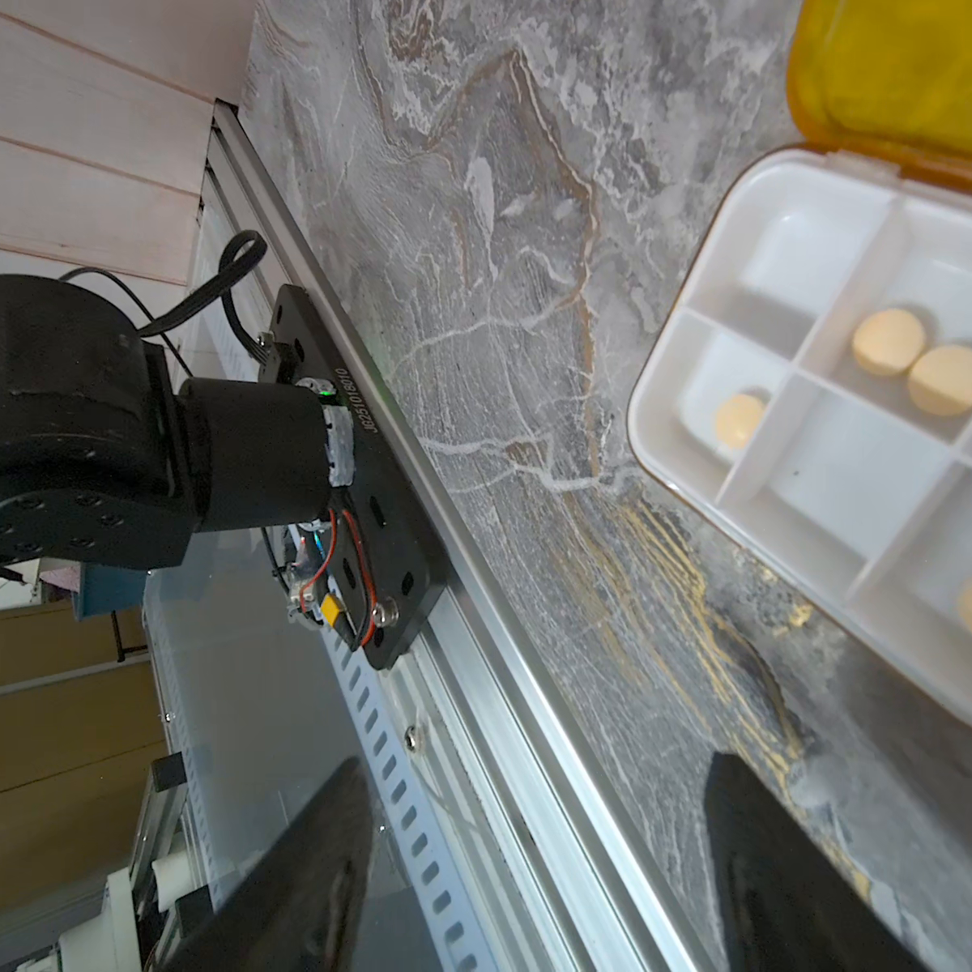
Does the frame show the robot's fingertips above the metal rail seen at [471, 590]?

No.

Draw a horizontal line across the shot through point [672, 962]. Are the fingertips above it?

Yes.

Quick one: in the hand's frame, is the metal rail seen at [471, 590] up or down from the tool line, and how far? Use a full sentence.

The gripper's vertical error to the metal rail seen at [471, 590], expressed in its own frame, is 4 cm down.

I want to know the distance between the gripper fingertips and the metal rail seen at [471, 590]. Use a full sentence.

The straight-line distance between the gripper tips and the metal rail seen at [471, 590] is 11 cm.

